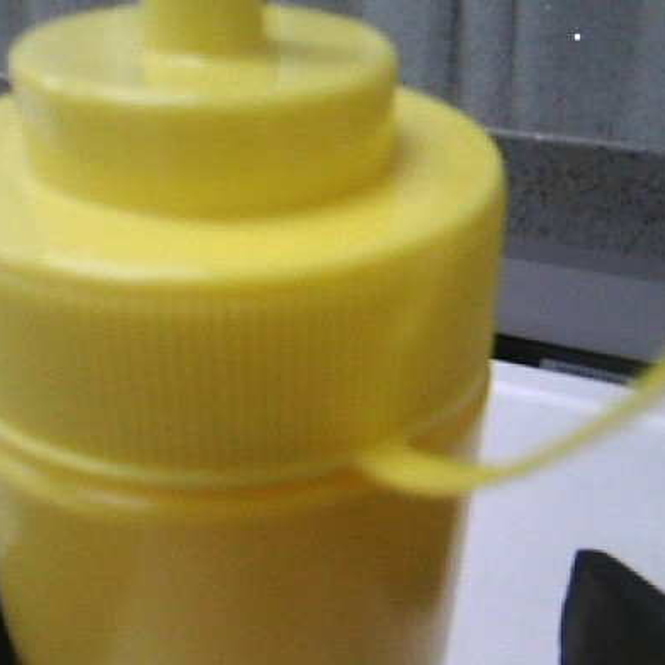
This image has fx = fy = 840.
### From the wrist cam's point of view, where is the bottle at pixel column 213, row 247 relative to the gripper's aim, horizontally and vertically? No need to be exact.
The gripper is lined up with the bottle at pixel column 213, row 247 once it moves 1 cm to the left and 6 cm up.

